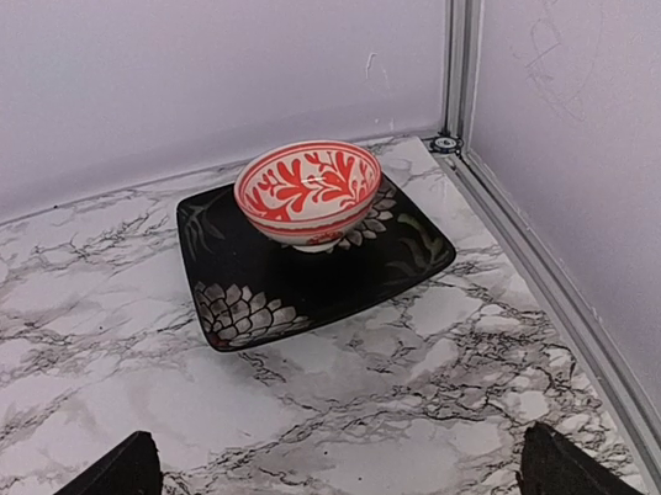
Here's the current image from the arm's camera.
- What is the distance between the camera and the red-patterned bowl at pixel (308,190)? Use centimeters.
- 37.5 centimeters
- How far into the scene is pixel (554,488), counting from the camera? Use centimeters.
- 7.6 centimeters
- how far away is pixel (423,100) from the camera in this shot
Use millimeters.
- 514 millimeters
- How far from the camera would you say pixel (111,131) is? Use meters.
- 0.451 meters
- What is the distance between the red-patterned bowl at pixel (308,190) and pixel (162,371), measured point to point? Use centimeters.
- 19.7 centimeters
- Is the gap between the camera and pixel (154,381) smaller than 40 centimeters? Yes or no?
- Yes
